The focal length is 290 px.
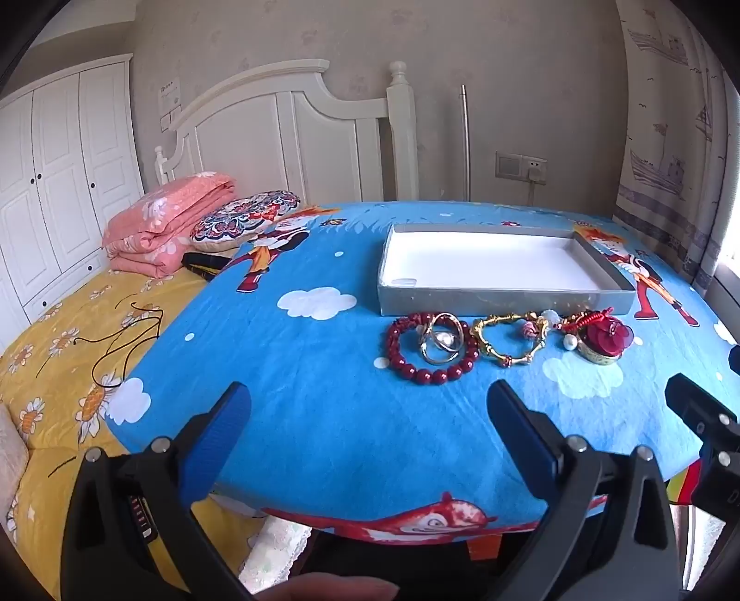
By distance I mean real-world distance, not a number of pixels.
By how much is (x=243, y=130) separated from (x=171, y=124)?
1.906 feet

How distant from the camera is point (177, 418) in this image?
0.588 ft

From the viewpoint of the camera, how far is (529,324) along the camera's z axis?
8.32 inches

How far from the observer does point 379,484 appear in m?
0.14

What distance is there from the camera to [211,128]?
0.99 metres

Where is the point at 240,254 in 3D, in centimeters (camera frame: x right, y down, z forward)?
(-21.6, -8.4, 43.9)

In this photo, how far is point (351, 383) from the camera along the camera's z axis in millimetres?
206

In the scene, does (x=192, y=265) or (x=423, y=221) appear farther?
(x=192, y=265)

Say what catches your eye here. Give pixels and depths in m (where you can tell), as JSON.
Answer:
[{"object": "black cord", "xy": [125, 349]}, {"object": "patterned cushion", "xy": [245, 220], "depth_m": 0.697}, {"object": "red bead bracelet", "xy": [433, 375]}, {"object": "yellow flowered sheet", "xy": [60, 361]}, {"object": "gold ring", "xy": [425, 349]}, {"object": "gold bangle", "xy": [507, 358]}]

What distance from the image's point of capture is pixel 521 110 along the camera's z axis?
2.072 feet

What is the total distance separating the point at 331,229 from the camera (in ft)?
1.56

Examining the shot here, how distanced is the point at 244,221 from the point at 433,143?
0.63 metres

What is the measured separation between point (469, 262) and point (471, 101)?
0.70 metres

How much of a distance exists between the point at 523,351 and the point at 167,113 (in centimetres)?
197.2

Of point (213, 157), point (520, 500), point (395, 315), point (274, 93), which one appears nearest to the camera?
point (520, 500)

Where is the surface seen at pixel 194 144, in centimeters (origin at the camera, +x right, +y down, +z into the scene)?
(-88.9, -81.3, 107.9)

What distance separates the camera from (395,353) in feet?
0.70
